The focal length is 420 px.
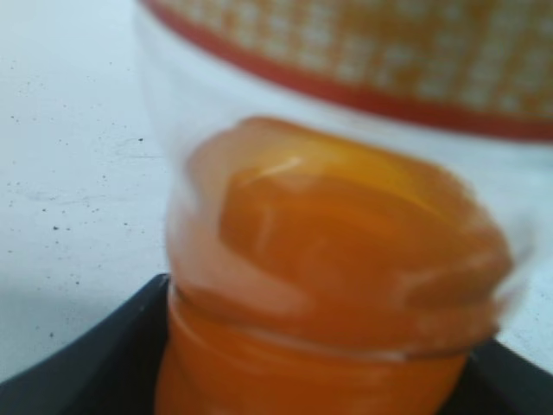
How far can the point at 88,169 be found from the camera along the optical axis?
9.20 inches

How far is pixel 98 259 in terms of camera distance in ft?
0.630

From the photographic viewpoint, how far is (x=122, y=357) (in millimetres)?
76

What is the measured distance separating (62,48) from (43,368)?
12.44 inches

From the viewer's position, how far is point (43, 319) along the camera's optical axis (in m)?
0.167

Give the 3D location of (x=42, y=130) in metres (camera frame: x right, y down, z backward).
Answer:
(-0.138, -0.038, -0.250)

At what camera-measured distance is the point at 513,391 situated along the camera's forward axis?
2.64 inches

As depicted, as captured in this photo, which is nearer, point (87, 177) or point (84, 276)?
point (84, 276)

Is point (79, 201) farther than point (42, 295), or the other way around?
point (79, 201)

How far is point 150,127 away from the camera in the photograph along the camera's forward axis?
0.899 ft

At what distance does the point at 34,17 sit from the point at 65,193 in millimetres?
216

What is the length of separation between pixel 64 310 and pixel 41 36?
0.251m

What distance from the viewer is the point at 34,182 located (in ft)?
0.717

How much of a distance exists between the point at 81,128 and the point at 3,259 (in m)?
0.102

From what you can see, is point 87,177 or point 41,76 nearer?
point 87,177

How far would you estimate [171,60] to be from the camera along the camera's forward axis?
0.313 meters

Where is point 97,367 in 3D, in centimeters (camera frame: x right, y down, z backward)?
(-2.9, 2.8, -6.9)

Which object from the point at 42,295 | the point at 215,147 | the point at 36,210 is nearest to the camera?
the point at 42,295

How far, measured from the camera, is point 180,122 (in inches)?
10.67

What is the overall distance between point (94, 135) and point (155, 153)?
0.038 metres

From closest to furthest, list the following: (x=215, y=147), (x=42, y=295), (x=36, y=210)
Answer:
(x=42, y=295)
(x=36, y=210)
(x=215, y=147)

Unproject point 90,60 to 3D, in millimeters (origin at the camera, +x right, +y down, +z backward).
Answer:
(-141, -101, -320)
